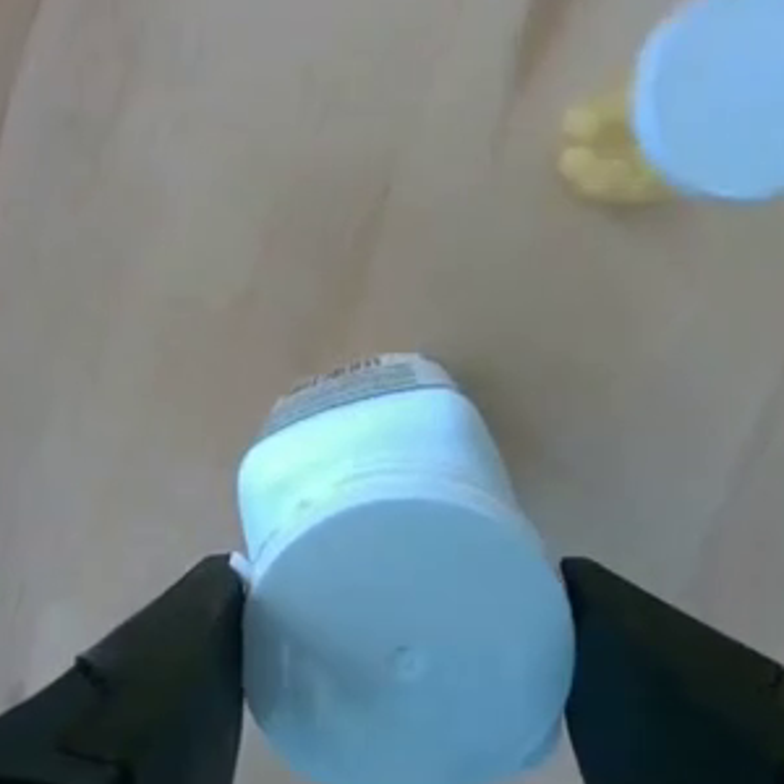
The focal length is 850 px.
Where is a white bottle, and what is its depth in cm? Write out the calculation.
Location: (385, 591)
Endpoints: (250, 596), (554, 563)
Span in pixels = √((554 - 250)² + (596 - 563)²) = 306 px
Actual span ≈ 3.2 cm
Depth = focal length · actual span / span in pixels = 850 · 3.2 / 306 = 8.9 cm
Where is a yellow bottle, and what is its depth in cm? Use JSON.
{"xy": [725, 108], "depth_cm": 10.1}
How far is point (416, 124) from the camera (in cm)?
16.6
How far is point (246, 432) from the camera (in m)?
0.181
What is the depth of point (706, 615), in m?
0.190
